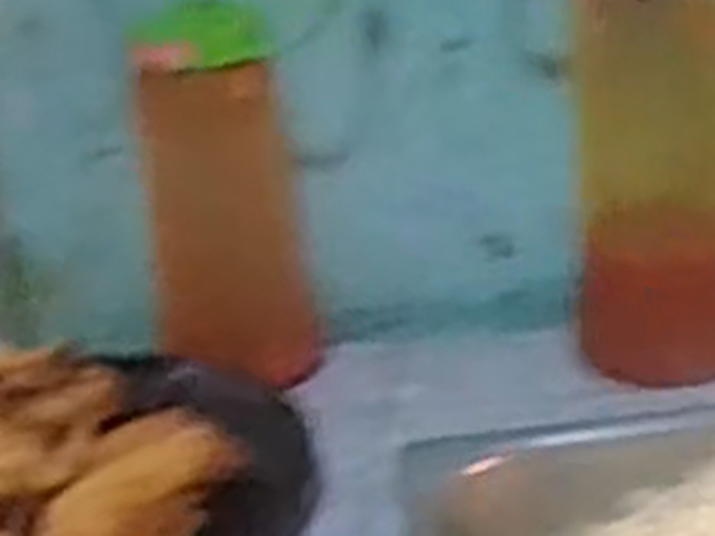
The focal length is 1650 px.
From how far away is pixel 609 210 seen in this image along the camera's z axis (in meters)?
0.75

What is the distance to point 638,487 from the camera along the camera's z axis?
1.942ft

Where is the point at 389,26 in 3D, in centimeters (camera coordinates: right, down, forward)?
(1.4, -10.9, 75.5)

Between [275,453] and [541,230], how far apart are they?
22.3 centimetres

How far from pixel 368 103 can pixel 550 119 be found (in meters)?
0.10

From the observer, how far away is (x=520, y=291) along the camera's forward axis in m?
0.85

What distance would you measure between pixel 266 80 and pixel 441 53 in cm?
8.6

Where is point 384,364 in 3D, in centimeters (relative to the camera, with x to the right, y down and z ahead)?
(1.3, 4.6, 77.6)

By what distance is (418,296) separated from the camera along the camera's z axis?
84.3 cm

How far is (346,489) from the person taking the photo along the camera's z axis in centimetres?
69.5

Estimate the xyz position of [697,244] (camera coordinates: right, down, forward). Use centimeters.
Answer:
(15.3, -1.0, 74.0)

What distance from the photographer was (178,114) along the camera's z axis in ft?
2.37

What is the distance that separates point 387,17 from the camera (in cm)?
75.0

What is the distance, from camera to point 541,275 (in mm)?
843

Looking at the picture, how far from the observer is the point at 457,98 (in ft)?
2.60

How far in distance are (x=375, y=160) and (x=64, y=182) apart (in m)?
0.15
